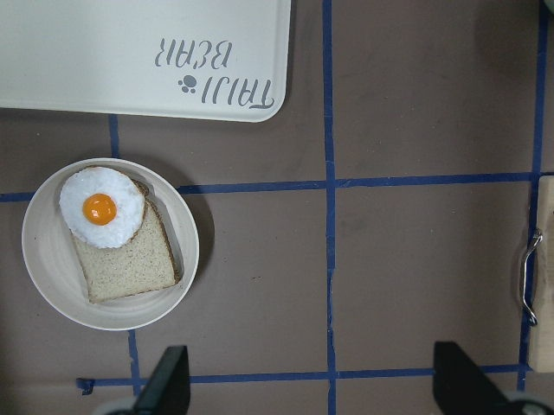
Prompt: In which direction, left or right, would the egg located at (100, 201) travel across the frame if it were taken away from the middle?
Response: Left

Prompt: Scanned at equal distance, which of the egg located at (100, 201) or the plate located at (53, 264) would fill fewer pixels of a time-of-flight sensor's image?
Response: The egg

Prompt: Is the pixel column number of the plate located at (53, 264) higher than that of the image's centre column?
Response: No

